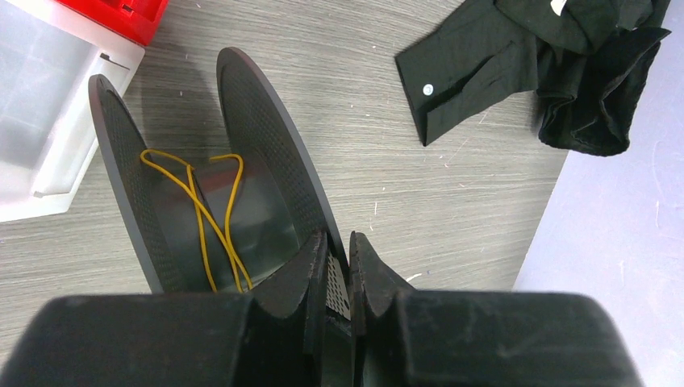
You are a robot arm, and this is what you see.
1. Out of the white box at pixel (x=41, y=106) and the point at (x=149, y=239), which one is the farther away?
the white box at pixel (x=41, y=106)
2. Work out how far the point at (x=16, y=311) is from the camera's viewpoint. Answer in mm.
~266 mm
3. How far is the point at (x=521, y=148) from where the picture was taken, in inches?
~20 in
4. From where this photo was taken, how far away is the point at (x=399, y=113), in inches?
~15 in
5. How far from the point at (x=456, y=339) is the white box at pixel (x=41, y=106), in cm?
~29 cm
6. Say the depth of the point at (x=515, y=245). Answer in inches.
~24 in
